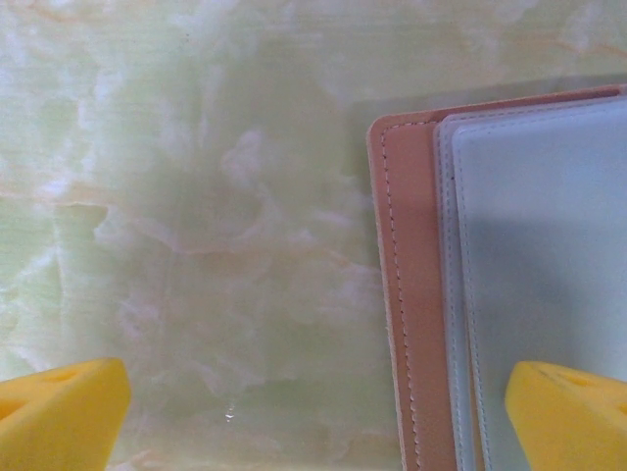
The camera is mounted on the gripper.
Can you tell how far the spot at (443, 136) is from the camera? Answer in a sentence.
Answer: I'd say 90 millimeters.
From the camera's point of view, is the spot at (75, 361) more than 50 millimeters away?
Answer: Yep
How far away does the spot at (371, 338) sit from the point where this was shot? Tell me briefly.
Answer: Close to 103 millimeters.
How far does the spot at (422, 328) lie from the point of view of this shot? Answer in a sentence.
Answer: It's about 99 millimeters away.
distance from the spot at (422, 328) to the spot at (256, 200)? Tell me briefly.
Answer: approx 55 millimeters
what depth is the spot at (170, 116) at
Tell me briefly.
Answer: 105 millimeters from the camera.
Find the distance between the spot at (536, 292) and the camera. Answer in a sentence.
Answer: I'd estimate 92 millimeters.
